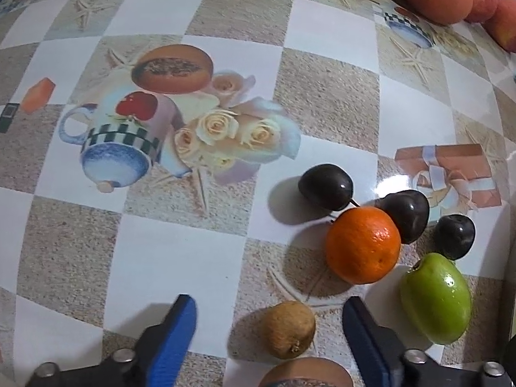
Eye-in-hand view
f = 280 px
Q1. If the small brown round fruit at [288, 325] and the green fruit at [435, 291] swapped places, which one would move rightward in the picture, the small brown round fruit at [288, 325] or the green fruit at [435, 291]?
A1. the small brown round fruit

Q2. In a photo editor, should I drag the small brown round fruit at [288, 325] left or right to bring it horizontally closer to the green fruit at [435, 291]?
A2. right

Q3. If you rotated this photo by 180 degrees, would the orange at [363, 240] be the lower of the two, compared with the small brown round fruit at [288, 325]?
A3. yes

